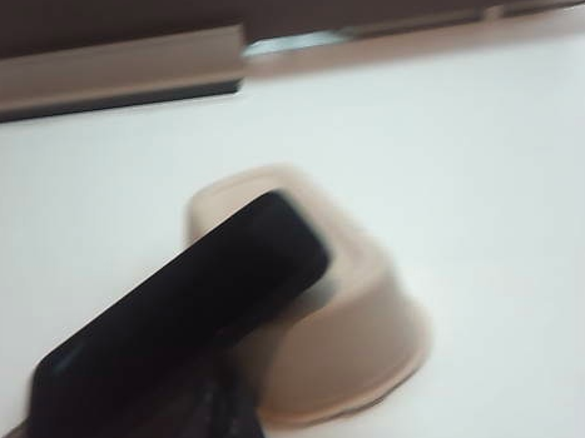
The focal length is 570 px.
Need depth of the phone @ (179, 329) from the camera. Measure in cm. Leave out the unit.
26.7
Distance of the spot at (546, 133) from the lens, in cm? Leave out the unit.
47.5
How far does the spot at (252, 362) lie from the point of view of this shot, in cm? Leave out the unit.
27.9
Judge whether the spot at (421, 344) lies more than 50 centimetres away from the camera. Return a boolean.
false
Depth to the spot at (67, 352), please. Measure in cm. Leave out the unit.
30.1
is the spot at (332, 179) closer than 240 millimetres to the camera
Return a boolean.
false
